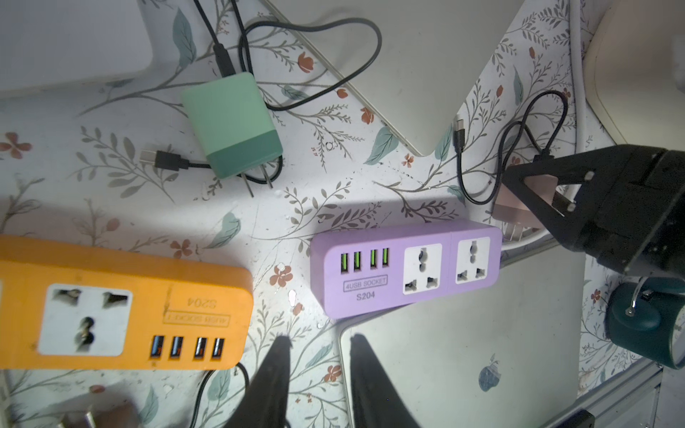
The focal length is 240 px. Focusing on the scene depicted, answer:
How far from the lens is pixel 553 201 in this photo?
0.201 meters

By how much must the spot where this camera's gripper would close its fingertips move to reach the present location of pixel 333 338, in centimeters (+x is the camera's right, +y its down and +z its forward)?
(0.5, 4.3, 9.4)

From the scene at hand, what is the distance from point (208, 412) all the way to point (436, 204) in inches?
8.84

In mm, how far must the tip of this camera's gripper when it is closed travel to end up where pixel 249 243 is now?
89

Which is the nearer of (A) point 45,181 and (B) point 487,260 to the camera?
(A) point 45,181

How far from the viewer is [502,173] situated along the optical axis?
21.4 cm

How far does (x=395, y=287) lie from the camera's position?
167 mm

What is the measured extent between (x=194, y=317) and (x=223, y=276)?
0.025 meters

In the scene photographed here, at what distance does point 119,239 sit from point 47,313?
0.138 ft

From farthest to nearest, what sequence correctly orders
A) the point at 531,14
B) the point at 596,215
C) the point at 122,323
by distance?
the point at 531,14 → the point at 596,215 → the point at 122,323

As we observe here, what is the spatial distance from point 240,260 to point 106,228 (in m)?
0.075

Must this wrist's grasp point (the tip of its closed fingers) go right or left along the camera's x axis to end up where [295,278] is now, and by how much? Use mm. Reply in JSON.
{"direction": "left", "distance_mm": 23}

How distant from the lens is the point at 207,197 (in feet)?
0.489

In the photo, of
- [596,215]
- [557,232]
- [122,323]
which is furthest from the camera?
[557,232]

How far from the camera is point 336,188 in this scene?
0.566 feet

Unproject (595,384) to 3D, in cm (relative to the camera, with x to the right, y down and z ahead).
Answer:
(36.3, 21.7, 32.2)

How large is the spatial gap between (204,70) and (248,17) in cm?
4.0

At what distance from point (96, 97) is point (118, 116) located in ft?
0.040

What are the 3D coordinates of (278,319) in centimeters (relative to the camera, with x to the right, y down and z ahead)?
(-3.5, 7.3, 17.4)

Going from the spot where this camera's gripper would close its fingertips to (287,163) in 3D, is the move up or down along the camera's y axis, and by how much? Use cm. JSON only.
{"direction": "up", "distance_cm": 8.1}

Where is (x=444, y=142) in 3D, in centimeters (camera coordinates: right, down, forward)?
(9.5, -5.3, 19.3)

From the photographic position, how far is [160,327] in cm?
12.8

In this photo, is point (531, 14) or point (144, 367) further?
point (531, 14)

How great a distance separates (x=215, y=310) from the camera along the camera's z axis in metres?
0.136

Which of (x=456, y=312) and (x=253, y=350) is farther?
(x=456, y=312)

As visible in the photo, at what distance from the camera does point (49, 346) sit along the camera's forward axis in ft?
0.372

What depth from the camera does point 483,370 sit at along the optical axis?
24.0 centimetres
